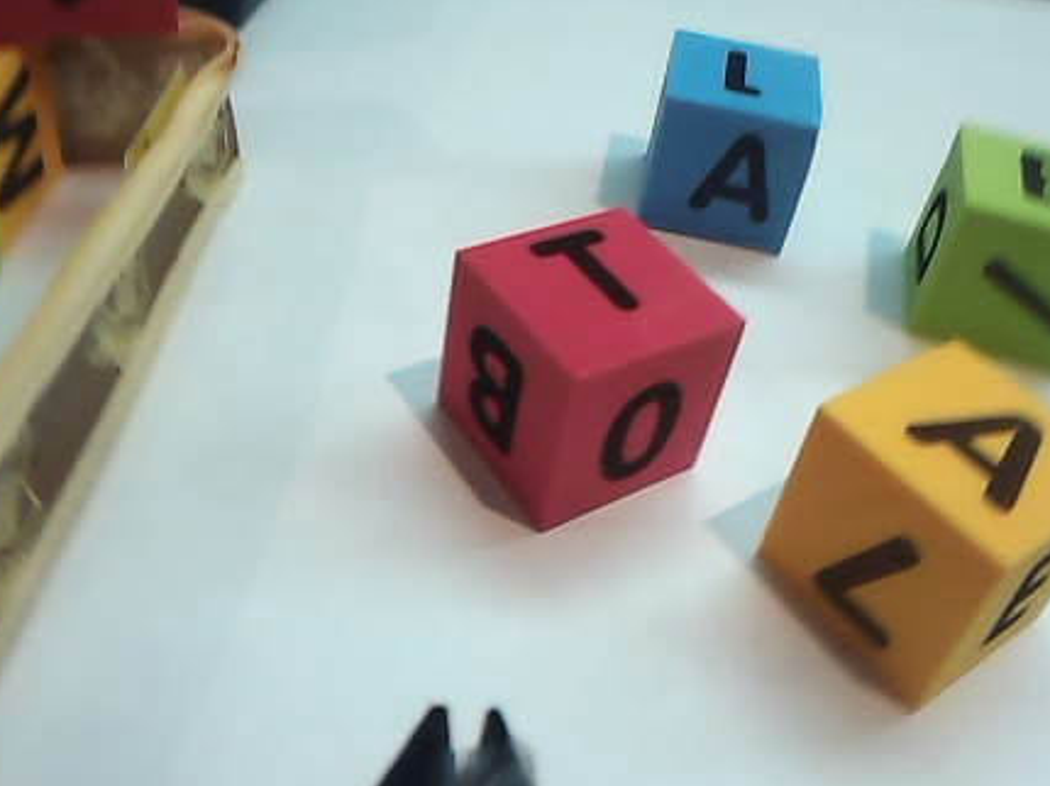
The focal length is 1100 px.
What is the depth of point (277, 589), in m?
0.24
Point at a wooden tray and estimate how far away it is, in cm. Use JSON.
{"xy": [40, 406], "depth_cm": 22.2}
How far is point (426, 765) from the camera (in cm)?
8.7
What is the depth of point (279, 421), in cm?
28.1
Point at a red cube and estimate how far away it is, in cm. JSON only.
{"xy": [587, 364], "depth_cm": 23.9}
